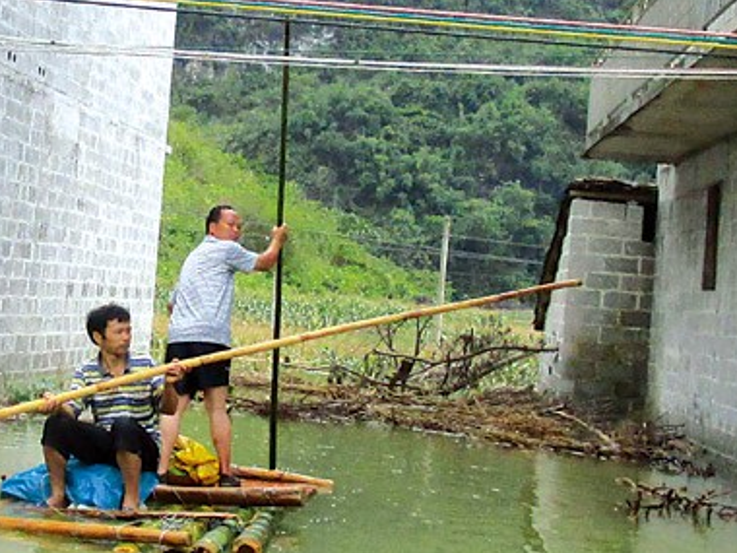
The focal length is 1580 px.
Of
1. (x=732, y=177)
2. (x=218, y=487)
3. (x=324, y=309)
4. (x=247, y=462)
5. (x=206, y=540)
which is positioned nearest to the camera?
(x=206, y=540)

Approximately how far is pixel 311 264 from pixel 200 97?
37.1ft

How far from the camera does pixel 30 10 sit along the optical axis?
1614cm

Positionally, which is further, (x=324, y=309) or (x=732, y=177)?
(x=324, y=309)

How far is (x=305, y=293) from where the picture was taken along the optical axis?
34.0 m

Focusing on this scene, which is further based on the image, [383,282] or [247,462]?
[383,282]

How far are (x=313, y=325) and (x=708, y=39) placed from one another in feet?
64.5

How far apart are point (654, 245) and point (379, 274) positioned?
1990 cm

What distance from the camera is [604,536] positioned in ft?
28.9

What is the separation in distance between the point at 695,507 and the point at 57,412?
4.26m

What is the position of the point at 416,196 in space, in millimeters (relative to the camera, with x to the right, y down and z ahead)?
(1248, -2089, 41557)

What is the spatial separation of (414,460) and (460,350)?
5.52 metres

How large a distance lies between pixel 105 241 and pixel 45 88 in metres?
3.23

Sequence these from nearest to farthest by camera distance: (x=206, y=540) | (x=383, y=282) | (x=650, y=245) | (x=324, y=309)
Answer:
(x=206, y=540)
(x=650, y=245)
(x=324, y=309)
(x=383, y=282)

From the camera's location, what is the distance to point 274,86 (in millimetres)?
45105

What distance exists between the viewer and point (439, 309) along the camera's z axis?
8.82m

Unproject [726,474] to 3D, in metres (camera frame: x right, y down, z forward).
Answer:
(2.96, 1.64, 13.08)

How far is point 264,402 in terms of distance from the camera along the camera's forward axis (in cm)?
1548

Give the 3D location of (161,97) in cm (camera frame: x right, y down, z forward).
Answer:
(-282, -243, 2156)

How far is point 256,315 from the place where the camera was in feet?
94.3

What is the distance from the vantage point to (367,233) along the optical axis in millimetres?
40199

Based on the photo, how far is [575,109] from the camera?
42.6 metres

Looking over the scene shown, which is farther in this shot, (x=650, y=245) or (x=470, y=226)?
(x=470, y=226)
